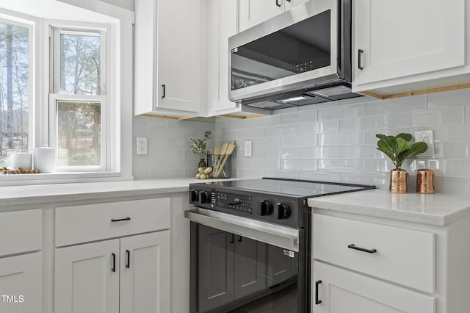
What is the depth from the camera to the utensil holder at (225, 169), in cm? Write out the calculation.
Edges: (207, 165), (232, 165)
Physical span across the view ~ 19.7 cm
Apparent span = 232 - 207 = 25 px
Focal length ~ 320 px
Distance from the camera = focal length * physical span / apparent span = 320 * 19.7 / 25 = 252.2 cm
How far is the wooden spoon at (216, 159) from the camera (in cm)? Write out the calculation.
Edges: (217, 145), (214, 173)
Physical span across the view ~ 22.8 cm
Apparent span = sqrt((217 - 214)**2 + (173 - 145)**2) = 28 px
Distance from the camera = focal length * physical span / apparent span = 320 * 22.8 / 28 = 260.6 cm
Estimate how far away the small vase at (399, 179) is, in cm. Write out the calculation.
Edges: (398, 169), (398, 193)
Physical span across the view ~ 11.7 cm
Apparent span = 193 - 169 = 24 px
Distance from the camera = focal length * physical span / apparent span = 320 * 11.7 / 24 = 156.0 cm
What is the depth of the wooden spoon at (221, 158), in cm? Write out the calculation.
Edges: (224, 143), (215, 177)
Physical span across the view ~ 28.3 cm
Apparent span = sqrt((224 - 215)**2 + (177 - 143)**2) = 35 px
Distance from the camera = focal length * physical span / apparent span = 320 * 28.3 / 35 = 258.7 cm
